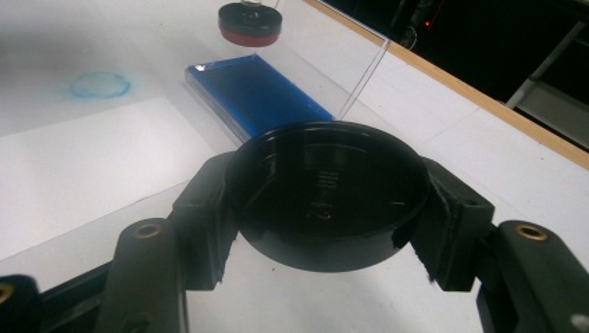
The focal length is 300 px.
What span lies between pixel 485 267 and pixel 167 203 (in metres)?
0.188

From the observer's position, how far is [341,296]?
0.183 meters

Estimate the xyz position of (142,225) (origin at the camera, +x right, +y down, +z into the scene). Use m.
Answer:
(-0.035, 0.014, 0.070)

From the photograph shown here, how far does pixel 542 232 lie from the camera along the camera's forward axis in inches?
2.59

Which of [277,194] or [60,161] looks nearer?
[277,194]

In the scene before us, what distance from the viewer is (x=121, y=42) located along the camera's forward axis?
33.9 cm

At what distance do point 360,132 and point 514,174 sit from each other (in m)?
0.270

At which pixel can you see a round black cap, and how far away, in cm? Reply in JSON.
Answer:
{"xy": [327, 190], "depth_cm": 11.3}

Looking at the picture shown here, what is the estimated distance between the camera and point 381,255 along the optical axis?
0.257 feet

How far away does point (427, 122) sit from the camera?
13.58 inches

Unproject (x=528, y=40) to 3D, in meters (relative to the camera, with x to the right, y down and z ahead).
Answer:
(1.053, -0.563, 1.344)

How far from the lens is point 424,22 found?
69.80 inches

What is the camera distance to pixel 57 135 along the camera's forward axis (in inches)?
9.00

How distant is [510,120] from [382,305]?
0.381m

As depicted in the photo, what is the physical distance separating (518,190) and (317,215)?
283 millimetres

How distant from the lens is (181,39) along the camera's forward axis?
1.213ft

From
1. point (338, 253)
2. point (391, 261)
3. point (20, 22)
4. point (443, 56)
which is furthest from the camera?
point (443, 56)

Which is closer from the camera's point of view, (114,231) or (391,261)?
(114,231)
